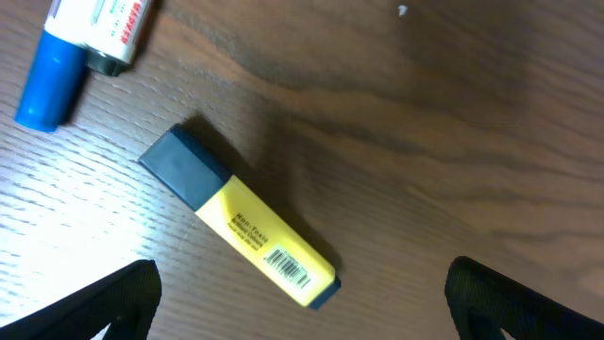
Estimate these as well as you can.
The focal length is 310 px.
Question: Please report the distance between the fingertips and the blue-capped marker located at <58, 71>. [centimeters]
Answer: 12.1 centimeters

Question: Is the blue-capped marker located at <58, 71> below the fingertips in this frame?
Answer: No

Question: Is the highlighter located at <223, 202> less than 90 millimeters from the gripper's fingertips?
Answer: Yes

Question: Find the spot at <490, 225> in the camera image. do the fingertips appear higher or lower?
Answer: Lower

